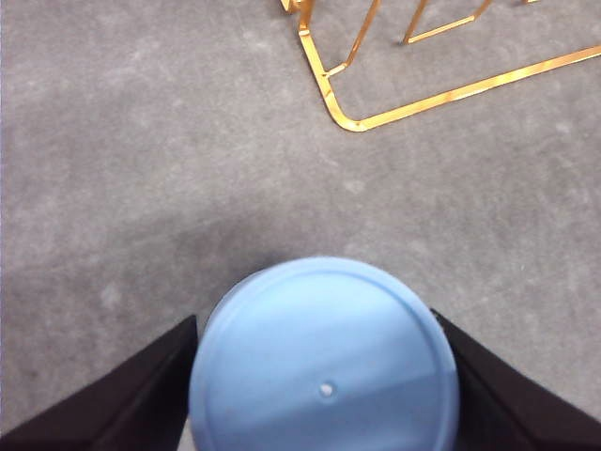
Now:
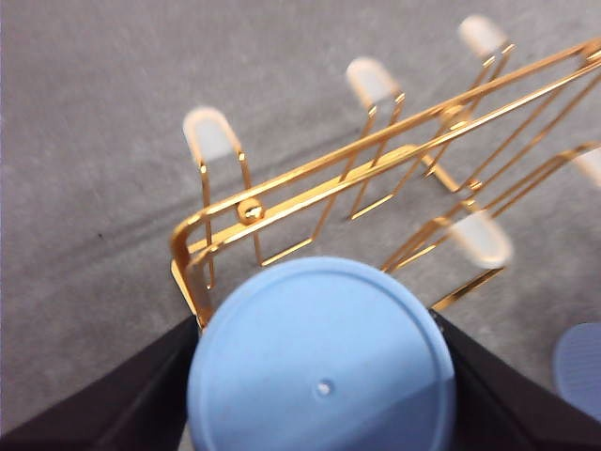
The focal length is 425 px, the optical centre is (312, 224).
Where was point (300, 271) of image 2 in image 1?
moved
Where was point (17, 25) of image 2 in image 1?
out of view
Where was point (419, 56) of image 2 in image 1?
out of view
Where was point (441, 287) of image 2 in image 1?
[581, 40]
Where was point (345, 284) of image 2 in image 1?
moved
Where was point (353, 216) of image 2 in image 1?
out of view
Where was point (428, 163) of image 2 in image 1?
out of view
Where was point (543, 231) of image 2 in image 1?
out of view
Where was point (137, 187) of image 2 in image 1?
out of view
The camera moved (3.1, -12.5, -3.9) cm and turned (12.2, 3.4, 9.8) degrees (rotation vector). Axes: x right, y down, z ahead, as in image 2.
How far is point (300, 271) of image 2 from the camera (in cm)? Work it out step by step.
In image 1: it moved, so can't triangulate
Depth by eye ≈ 9.5 cm
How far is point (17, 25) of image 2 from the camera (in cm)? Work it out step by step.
In image 1: out of view, so can't triangulate
Depth by eye ≈ 37.8 cm
